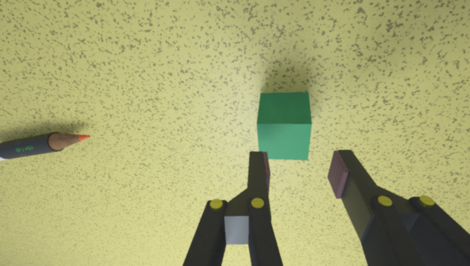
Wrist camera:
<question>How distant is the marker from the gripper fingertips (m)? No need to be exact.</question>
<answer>approx 0.19 m</answer>
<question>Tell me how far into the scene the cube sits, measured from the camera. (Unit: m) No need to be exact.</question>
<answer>The depth is 0.13 m.</answer>
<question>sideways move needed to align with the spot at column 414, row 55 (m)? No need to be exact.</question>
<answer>Looks like 0.05 m right.</answer>
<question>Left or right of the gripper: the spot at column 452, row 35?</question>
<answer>Right.</answer>
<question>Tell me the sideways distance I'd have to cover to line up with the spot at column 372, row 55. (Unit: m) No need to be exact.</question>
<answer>Best guess: 0.04 m right.</answer>
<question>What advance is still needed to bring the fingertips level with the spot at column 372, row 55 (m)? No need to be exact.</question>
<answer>0.03 m more.</answer>
